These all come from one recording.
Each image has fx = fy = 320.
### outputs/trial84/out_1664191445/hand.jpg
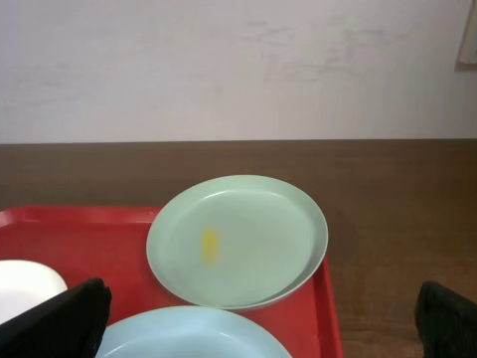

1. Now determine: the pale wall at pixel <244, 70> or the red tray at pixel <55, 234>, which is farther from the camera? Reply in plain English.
Of the pale wall at pixel <244, 70> and the red tray at pixel <55, 234>, the one with the larger depth is the pale wall.
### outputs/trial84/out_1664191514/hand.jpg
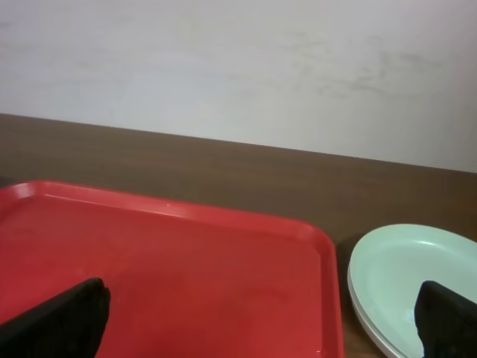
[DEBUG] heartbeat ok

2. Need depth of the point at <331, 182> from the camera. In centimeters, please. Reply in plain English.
Along the camera's viewing axis, the point at <331, 182> is 51.8 centimeters out.
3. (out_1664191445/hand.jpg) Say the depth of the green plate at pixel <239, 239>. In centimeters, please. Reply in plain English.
From where the picture was taken, the green plate at pixel <239, 239> is about 35.3 centimeters away.
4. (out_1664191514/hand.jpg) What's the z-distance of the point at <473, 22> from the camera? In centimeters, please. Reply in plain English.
The point at <473, 22> appears at a camera distance of 47.4 centimeters.
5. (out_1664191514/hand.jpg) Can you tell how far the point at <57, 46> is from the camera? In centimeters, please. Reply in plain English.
Seen from the camera, the point at <57, 46> lies at a depth of 60.7 centimeters.
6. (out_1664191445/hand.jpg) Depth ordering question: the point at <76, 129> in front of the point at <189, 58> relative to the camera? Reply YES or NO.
NO.
